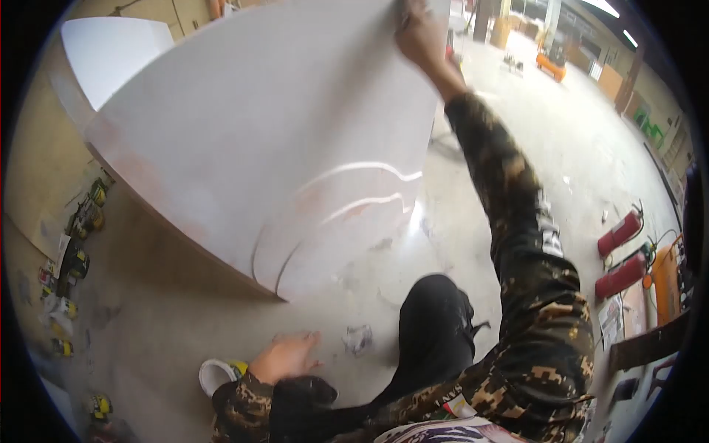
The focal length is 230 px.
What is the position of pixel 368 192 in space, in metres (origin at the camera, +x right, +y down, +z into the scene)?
(0.043, -0.077, 0.627)

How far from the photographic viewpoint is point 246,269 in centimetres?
53.7

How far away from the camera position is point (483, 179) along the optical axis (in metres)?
0.279

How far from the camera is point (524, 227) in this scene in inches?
8.62

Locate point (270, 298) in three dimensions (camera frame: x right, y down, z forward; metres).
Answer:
(-0.353, 0.334, 0.887)

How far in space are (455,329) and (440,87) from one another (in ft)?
1.394

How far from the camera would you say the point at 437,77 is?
27.2 cm

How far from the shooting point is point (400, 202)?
32.22 inches

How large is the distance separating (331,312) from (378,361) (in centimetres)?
27.0

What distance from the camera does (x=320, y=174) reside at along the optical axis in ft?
1.500

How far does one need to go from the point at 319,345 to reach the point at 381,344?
0.232m

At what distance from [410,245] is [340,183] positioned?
1.816ft

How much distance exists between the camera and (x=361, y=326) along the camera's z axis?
31.61 inches

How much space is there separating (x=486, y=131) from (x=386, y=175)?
0.374 m

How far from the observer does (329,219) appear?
606 millimetres

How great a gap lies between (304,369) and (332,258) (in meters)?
0.480

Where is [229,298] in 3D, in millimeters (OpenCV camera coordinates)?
(-561, 358, 886)

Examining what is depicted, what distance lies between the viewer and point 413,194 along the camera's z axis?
2.840ft
